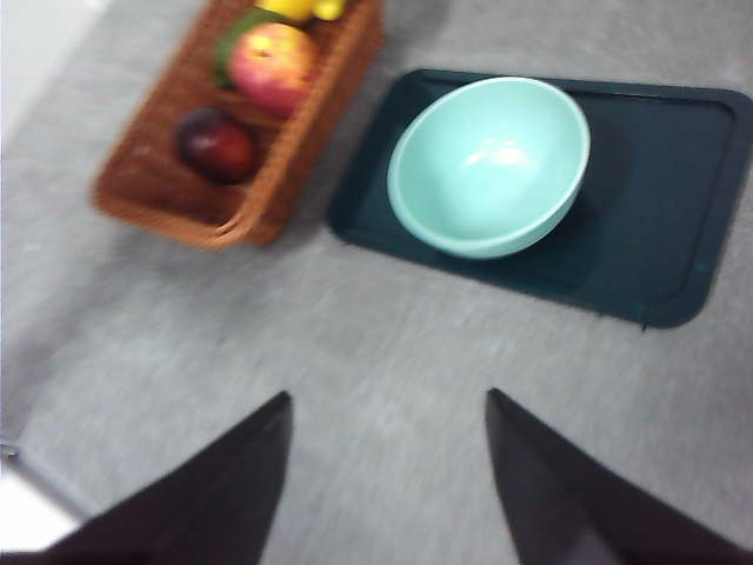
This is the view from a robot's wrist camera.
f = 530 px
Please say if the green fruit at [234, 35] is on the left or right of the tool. left
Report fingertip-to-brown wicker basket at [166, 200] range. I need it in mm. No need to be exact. approx. 442 mm
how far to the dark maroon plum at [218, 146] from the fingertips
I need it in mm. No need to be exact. approx. 364 mm
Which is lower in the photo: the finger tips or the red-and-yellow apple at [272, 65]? the finger tips
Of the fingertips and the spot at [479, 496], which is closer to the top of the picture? the fingertips
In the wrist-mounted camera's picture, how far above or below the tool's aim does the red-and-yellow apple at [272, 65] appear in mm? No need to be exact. up by 79 mm
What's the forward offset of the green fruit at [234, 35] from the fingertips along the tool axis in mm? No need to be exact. approx. 406 mm
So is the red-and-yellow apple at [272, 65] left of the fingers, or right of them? left
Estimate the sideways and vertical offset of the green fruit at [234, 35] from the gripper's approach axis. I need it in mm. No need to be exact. left by 132 mm; up by 103 mm
